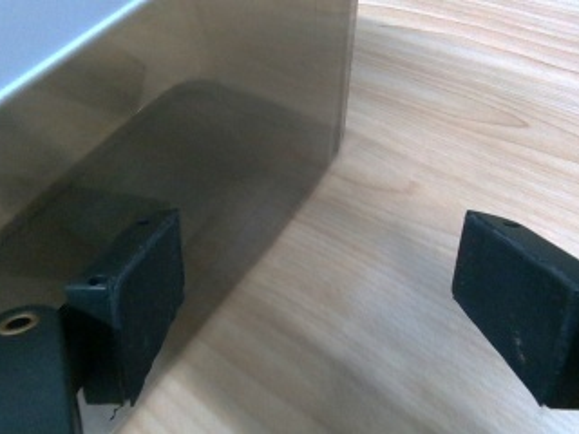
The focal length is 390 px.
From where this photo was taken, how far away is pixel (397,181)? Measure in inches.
Approximately 7.1 in.
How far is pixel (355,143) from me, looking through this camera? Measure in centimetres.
Approximately 19.7 cm.
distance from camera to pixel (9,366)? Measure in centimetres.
Approximately 5.2 cm.
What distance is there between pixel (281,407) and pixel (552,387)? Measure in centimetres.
Approximately 8.7 cm.
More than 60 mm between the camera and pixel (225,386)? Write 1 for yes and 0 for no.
1
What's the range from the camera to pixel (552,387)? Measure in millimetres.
Approximately 71 mm.
